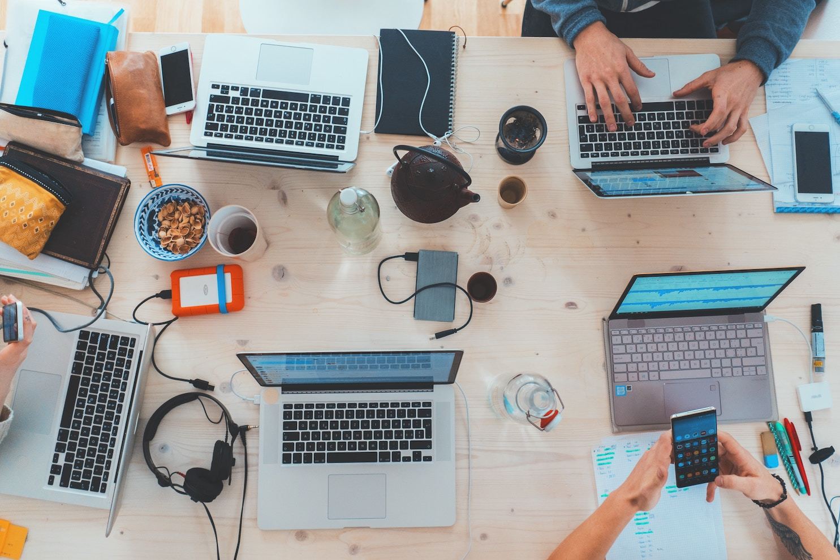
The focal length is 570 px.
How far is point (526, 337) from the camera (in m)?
1.050
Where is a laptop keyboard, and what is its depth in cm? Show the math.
Pixel: (93, 412)
Opposite edges: (76, 488), (109, 335)
Span in the image = √((109 - 76)² + (488 - 335)²) = 157 px
Real span ≈ 26.7 cm
Distance from the camera = focal length · real span / span in the image = 570 · 26.7 / 157 = 96.9 cm
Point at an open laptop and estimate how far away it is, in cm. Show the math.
Pixel: (356, 438)
Opposite edges: (261, 442), (453, 434)
Span in the image = √((453 - 261)² + (442 - 434)²) = 192 px
Real span ≈ 33.8 cm
Distance from the camera = focal length · real span / span in the image = 570 · 33.8 / 192 = 100.3 cm
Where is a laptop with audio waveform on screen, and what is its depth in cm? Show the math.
Pixel: (693, 346)
Opposite edges: (609, 390), (804, 268)
Span in the image = √((804 - 609)² + (390 - 268)²) = 230 px
Real span ≈ 41.4 cm
Distance from the camera = focal length · real span / span in the image = 570 · 41.4 / 230 = 102.6 cm
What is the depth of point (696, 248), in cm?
108.0
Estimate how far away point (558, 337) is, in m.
1.053
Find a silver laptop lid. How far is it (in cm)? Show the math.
Pixel: (353, 369)
Opposite edges: (248, 370), (460, 365)
Span in the image = √((460 - 248)² + (370 - 365)²) = 212 px
Real span ≈ 35.1 cm
Distance from the camera = focal length · real span / span in the image = 570 · 35.1 / 212 = 94.4 cm
